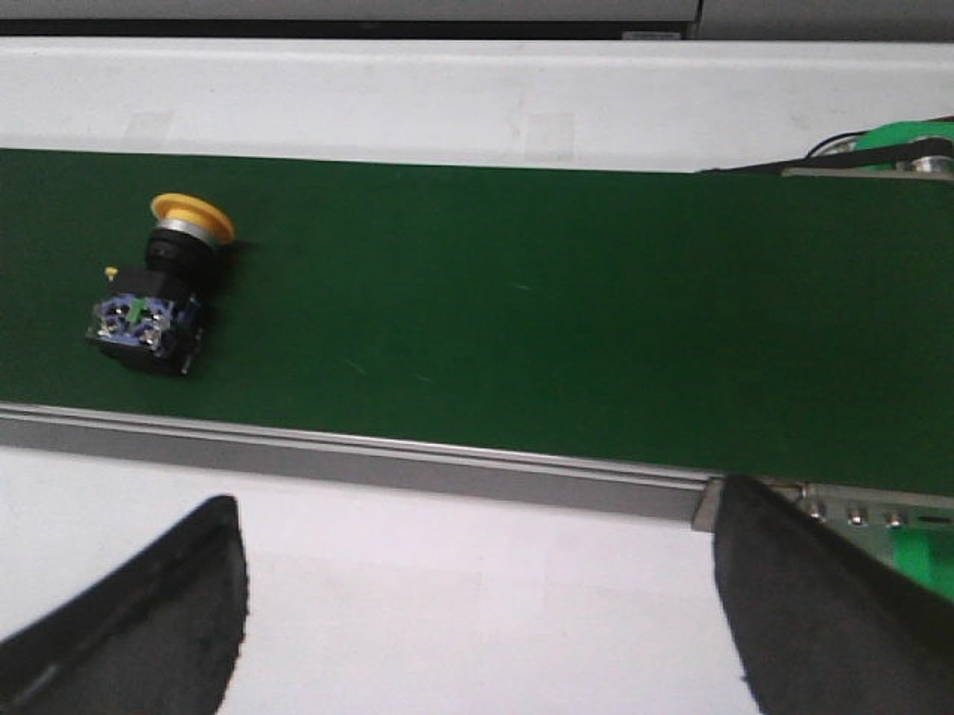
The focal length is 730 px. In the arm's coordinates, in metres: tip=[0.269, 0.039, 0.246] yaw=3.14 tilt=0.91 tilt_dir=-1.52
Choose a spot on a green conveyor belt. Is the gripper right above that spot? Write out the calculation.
Green conveyor belt: at (713, 321)
Going straight down, the gripper lands at: (528, 701)
Error right in the picture: about 0.089 m
Error up in the picture: about 0.139 m
Picture right, in the arm's axes = (cos(yaw), sin(yaw)) = (cos(3.14), sin(3.14)) = (-1.000, 0.002)
Picture up, in the arm's axes = (-sin(yaw), cos(yaw)) = (-0.002, -1.000)
Move = error right * picture right + error up * picture up = 0.089 * (-1.000, 0.002) + 0.139 * (-0.002, -1.000) = (-0.089, -0.139) m
Target = tip + move = (0.269, 0.039) + (-0.089, -0.139) = (0.180, -0.100) m
Distance to move = sqrt((-0.089)^2 + (-0.139)^2) = 0.165 m
Lined up (within 0.02 m)? 0.165 >= 0.02, so no
